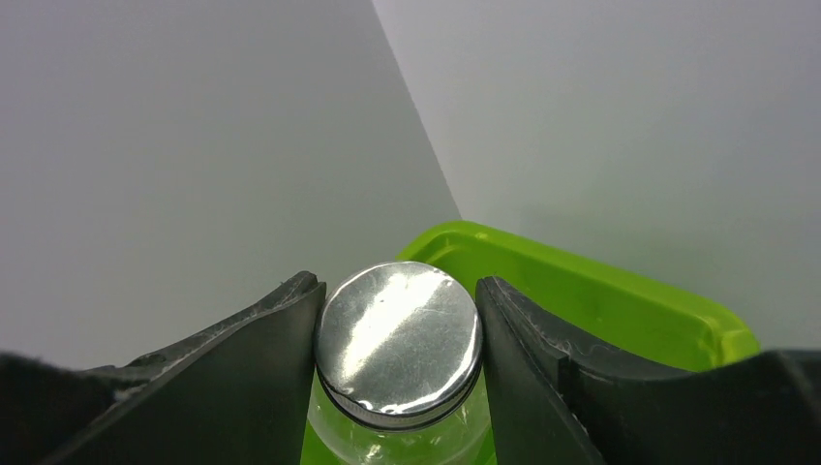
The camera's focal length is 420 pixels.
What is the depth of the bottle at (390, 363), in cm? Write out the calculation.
Actual span ~ 4.7 cm
Endpoints: (316, 363), (480, 363)
Span in the image = 480 - 316 = 164 px
Distance from the camera = focal length * actual span / span in the image = 420 * 4.7 / 164 = 12.0 cm
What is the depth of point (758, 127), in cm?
27.1
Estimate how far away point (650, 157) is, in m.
0.347
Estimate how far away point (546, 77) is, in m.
0.375
